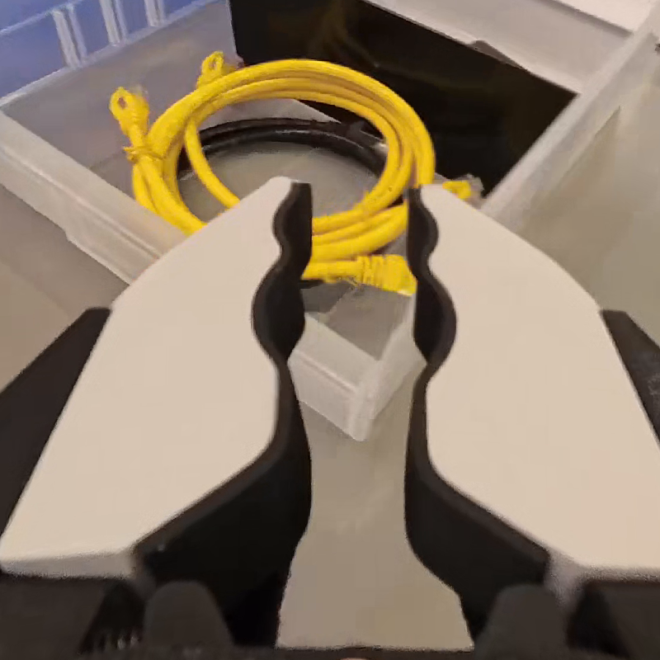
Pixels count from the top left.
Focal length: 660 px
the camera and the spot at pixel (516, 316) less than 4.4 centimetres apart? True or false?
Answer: false
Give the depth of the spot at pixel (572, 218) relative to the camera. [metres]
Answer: 0.317 metres
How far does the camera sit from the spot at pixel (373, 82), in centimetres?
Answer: 29.7 centimetres
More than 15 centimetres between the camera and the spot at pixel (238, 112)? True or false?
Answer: true
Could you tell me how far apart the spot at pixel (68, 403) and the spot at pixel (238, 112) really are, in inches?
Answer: 11.7 inches
